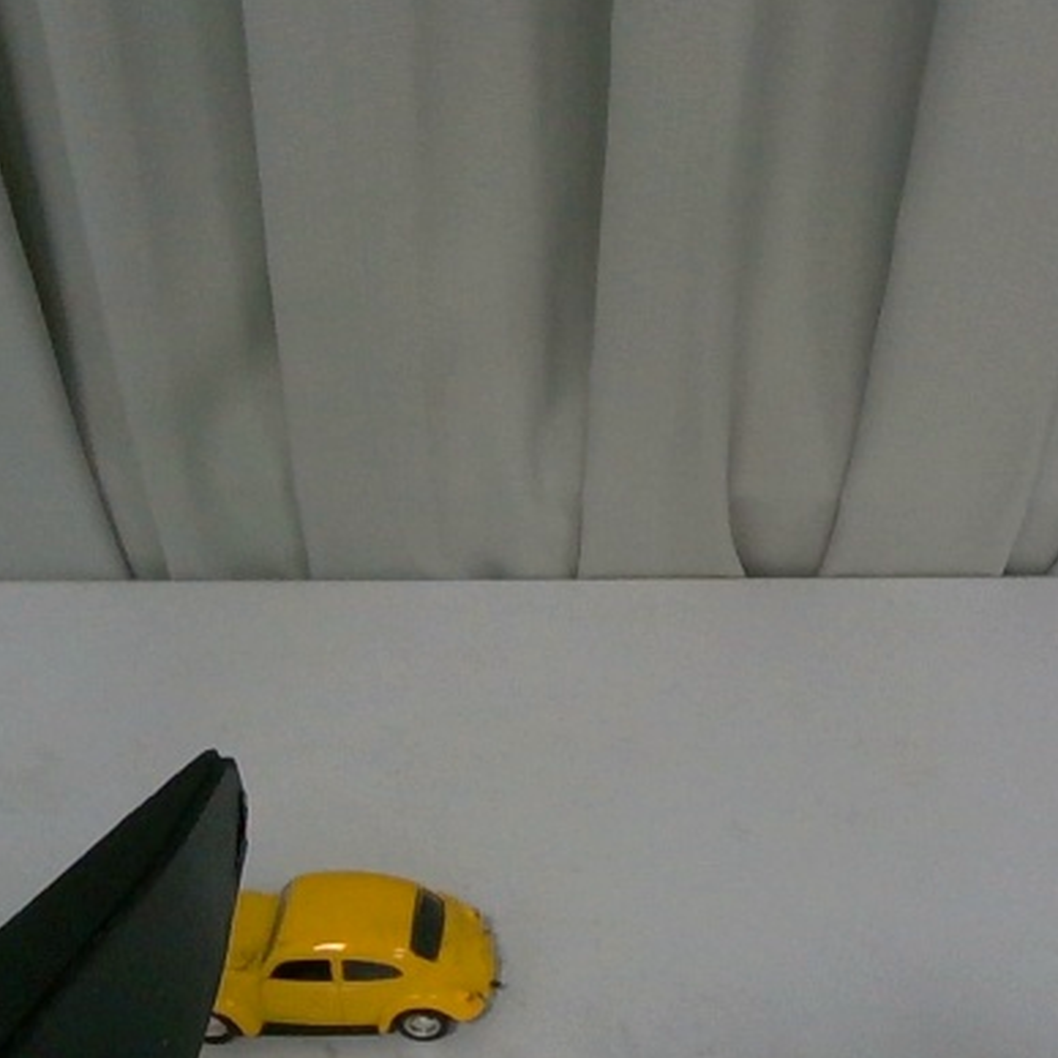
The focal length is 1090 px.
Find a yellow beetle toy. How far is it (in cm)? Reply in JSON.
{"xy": [355, 944], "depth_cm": 34.3}
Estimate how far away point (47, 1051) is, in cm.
6.8
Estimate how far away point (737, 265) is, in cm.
46.5
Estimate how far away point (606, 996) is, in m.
0.38
